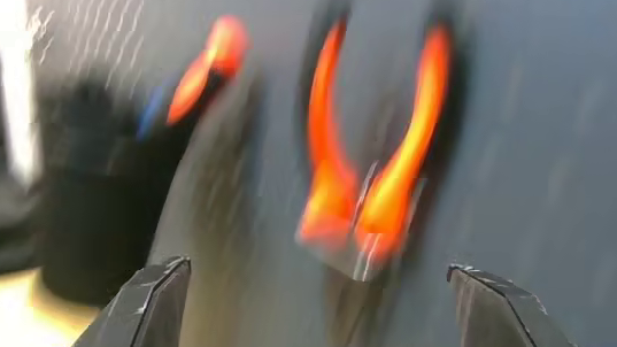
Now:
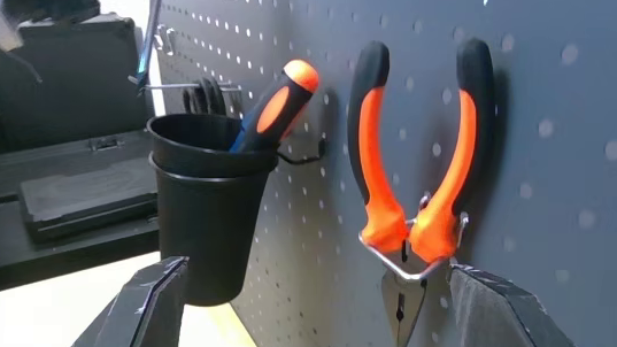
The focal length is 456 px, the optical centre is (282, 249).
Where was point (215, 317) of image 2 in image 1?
hidden
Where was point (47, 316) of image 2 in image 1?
out of view
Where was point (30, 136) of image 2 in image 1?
out of view
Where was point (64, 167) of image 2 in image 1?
out of view
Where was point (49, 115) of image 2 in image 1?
out of view
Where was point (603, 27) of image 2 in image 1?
out of view
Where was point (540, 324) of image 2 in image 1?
on the gripper
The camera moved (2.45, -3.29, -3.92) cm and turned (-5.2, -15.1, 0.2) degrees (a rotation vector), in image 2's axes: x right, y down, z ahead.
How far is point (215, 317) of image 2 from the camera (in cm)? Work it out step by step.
Match in image 1: hidden, so can't triangulate
Depth ≈ 61.2 cm
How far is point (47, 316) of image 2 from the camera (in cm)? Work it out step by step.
Match in image 1: out of view, so can't triangulate
Depth ≈ 60.8 cm
